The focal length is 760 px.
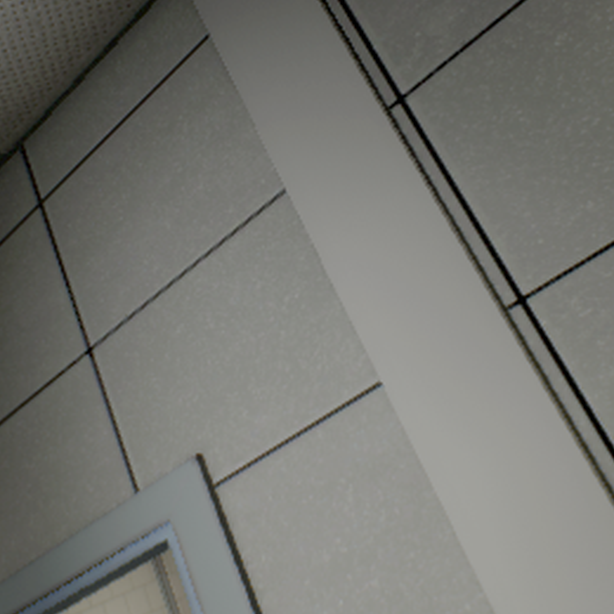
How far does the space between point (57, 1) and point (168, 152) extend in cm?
47

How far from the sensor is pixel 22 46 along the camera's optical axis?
6.25ft

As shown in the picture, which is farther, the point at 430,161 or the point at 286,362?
the point at 286,362

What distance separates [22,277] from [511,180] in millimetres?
1536

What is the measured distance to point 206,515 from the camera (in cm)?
185

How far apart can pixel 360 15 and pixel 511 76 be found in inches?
15.5

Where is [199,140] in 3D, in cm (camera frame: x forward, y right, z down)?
(188, -27, -43)

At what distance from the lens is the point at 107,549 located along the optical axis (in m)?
2.05

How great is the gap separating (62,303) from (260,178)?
0.78 metres

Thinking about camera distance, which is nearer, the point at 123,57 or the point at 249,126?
the point at 249,126

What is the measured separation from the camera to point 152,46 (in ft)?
6.50

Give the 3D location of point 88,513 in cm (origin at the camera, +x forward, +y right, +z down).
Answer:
(213, -58, 53)

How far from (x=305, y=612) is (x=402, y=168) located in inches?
37.9

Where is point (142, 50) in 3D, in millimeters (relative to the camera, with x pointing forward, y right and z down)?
(2001, -452, -711)

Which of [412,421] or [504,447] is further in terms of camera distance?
[412,421]

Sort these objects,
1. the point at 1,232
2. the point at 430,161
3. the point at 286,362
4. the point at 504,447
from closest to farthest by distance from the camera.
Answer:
the point at 504,447, the point at 430,161, the point at 286,362, the point at 1,232

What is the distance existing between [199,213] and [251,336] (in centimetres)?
34

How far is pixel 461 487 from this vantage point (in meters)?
1.47

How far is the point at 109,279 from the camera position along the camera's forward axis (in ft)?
6.83

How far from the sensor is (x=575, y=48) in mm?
1340

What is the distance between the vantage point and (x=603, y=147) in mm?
1322

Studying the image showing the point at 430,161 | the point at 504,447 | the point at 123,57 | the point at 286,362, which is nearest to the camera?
the point at 504,447

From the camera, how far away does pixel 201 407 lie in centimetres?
189
